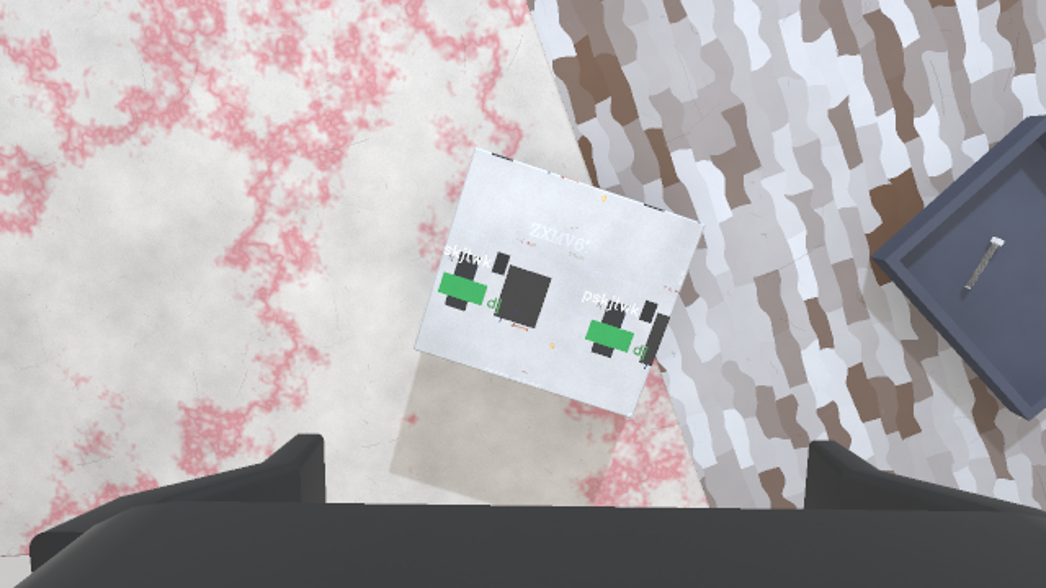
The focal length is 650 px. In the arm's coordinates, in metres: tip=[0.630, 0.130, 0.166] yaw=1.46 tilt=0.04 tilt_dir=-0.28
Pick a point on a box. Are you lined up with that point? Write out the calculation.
Box: pixel (556, 283)
Going straight down, the gripper lands at: (544, 303)
Gap right in the picture ~ 0.006 m
Gap up in the picture ~ 0.011 m
Picture right, in the arm's axes = (cos(yaw), sin(yaw)) = (cos(1.46), sin(1.46)) = (0.111, 0.994)
Picture up, in the arm's axes = (-sin(yaw), cos(yaw)) = (-0.994, 0.111)
Move = gap right * picture right + gap up * picture up = 0.006 * (0.111, 0.994) + 0.011 * (-0.994, 0.111) = (-0.010, 0.007) m
Target = tip + move = (0.630, 0.130) + (-0.010, 0.007) = (0.620, 0.137) m
Length of the move = sqrt((-0.010)**2 + 0.007**2) = 0.012 m
Lined up (within 0.02 m)? 0.012 < 0.02, so yes
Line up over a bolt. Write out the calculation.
Bolt: pixel (984, 260)
Going straight down, the gripper lands at: (544, 303)
Gap right in the picture ~ 0.261 m
Gap up in the picture ~ 0.021 m
Picture right, in the arm's axes = (cos(yaw), sin(yaw)) = (cos(1.46), sin(1.46)) = (0.111, 0.994)
Picture up, in the arm's axes = (-sin(yaw), cos(yaw)) = (-0.994, 0.111)
Move = gap right * picture right + gap up * picture up = 0.261 * (0.111, 0.994) + 0.021 * (-0.994, 0.111) = (0.008, 0.262) m
Target = tip + move = (0.630, 0.130) + (0.008, 0.262) = (0.638, 0.392) m
Length of the move = sqrt(0.008**2 + 0.262**2) = 0.262 m
Lined up to begin with (within 0.02 m)? 0.262 >= 0.02, so no
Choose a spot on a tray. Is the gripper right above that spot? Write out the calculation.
Tray: pixel (1007, 283)
Going straight down, the gripper lands at: (544, 303)
Gap right in the picture ~ 0.280 m
Gap up in the picture ~ 0.007 m
Picture right, in the arm's axes = (cos(yaw), sin(yaw)) = (cos(1.46), sin(1.46)) = (0.111, 0.994)
Picture up, in the arm's axes = (-sin(yaw), cos(yaw)) = (-0.994, 0.111)
Move = gap right * picture right + gap up * picture up = 0.280 * (0.111, 0.994) + 0.007 * (-0.994, 0.111) = (0.024, 0.279) m
Target = tip + move = (0.630, 0.130) + (0.024, 0.279) = (0.654, 0.409) m
Length of the move = sqrt(0.024**2 + 0.279**2) = 0.280 m
Lined up (within 0.02 m)? 0.280 >= 0.02, so no
